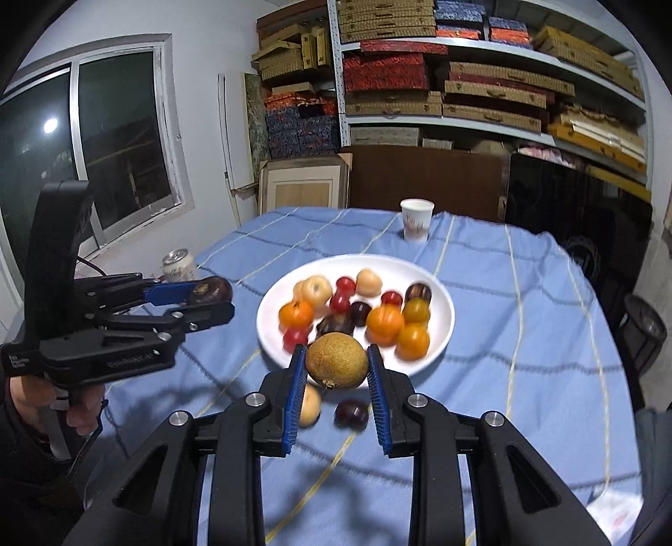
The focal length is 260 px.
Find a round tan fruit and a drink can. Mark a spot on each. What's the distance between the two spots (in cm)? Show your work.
Round tan fruit: pixel (335, 360), depth ≈ 10.5 cm
Drink can: pixel (179, 266), depth ≈ 38.7 cm
Gap across the image ≈ 28.1 cm
Depth gap = 38.7 - 10.5 = 28.2 cm
Total distance = √(gap across the image² + depth gap²) = √(28.1² + 28.2²) = 39.8 cm
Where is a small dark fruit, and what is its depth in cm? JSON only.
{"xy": [352, 414], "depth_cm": 22.2}
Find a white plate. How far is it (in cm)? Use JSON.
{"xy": [441, 311], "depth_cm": 32.4}
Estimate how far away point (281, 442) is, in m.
0.062
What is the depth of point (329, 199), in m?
1.442
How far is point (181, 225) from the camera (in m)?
1.272
